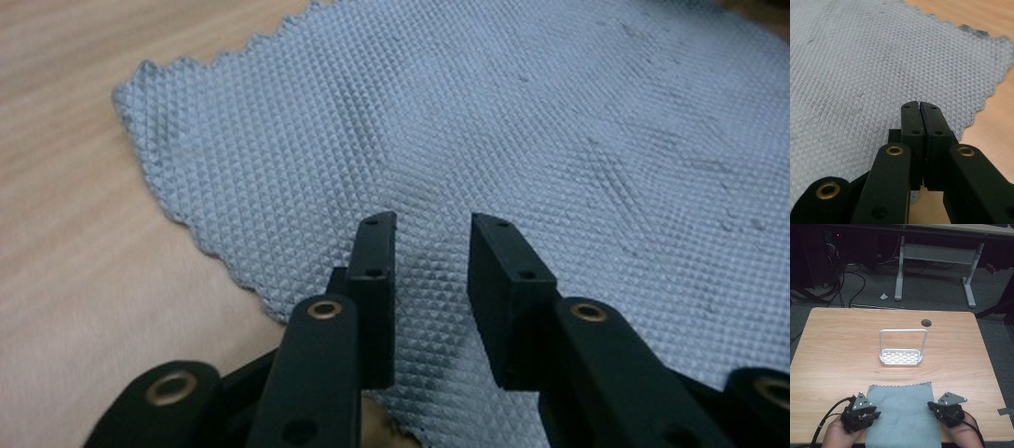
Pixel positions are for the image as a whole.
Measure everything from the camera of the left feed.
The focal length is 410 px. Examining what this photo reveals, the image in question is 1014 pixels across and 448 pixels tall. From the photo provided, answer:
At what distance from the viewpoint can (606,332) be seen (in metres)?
0.062

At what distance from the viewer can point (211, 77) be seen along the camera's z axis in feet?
0.401

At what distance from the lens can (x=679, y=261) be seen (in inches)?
4.62

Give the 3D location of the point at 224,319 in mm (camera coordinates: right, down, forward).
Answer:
(-44, 25, 105)

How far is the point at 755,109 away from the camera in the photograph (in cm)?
17.7

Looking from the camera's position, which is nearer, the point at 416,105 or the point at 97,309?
the point at 97,309

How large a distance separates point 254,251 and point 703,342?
116 millimetres

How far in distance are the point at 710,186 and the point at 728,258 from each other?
0.130ft

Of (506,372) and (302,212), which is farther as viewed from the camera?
(302,212)

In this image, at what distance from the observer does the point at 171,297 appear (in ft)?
0.346

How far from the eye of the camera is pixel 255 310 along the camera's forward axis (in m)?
0.101

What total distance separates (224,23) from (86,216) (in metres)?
0.084

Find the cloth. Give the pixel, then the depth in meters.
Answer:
[521,119], 0.145 meters

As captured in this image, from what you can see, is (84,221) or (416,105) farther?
(416,105)

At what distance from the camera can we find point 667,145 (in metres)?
0.160

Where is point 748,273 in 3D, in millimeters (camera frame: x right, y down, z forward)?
(105, 15, 120)

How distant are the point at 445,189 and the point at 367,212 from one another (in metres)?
0.025

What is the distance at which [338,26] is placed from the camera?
0.489ft
